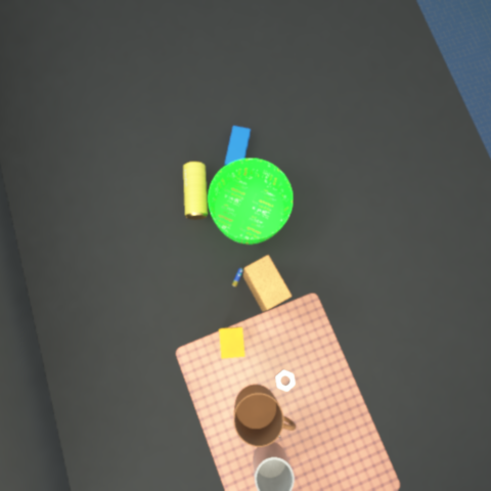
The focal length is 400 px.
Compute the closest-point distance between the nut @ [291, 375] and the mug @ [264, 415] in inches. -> 0.7 in
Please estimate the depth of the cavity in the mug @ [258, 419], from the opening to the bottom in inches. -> 4.8 in
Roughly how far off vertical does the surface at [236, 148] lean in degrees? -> 90 deg
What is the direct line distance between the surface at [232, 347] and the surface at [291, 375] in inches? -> 7.5 in
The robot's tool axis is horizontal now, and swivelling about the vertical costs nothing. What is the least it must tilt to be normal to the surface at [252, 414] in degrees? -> 90 deg
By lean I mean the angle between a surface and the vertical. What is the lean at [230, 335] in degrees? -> 90 deg
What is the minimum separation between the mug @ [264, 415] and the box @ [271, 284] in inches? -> 6.4 in
